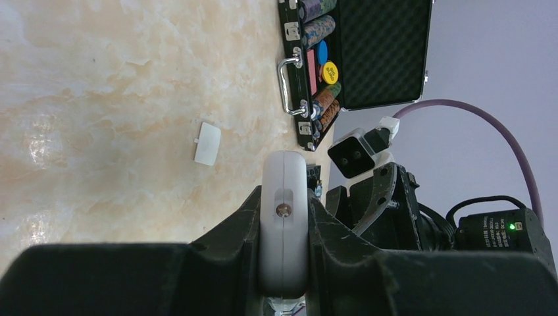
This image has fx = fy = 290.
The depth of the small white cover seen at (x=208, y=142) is 35.2 centimeters.
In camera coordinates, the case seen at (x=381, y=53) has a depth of 68.0 centimeters.
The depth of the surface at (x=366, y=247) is 7.7 centimeters.
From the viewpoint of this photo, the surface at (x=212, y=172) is 36.8 centimeters away.
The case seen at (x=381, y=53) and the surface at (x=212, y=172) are 52.7 centimeters apart.
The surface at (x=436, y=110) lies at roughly 78.5 centimeters from the camera.
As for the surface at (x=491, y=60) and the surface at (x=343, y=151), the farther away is the surface at (x=491, y=60).
